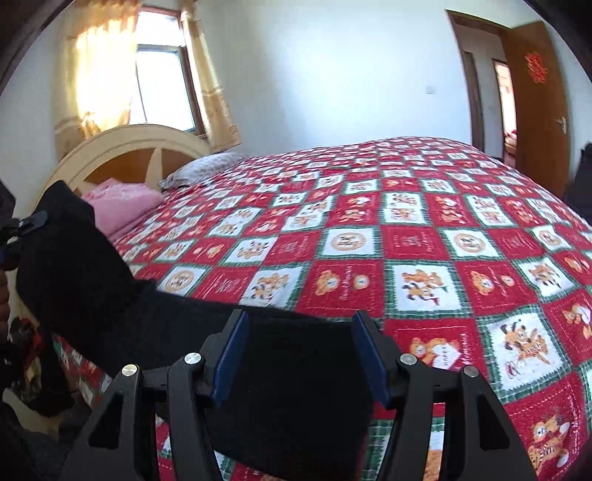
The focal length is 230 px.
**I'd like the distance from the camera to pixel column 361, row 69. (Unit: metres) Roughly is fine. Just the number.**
1.6

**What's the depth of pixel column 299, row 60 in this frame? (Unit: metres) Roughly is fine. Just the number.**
1.7

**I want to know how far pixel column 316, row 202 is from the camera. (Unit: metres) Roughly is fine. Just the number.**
0.5

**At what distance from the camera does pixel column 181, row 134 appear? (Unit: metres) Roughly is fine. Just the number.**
1.4

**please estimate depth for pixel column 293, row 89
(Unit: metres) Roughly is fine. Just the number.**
1.9

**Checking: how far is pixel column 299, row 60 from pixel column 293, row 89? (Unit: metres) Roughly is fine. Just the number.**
0.3

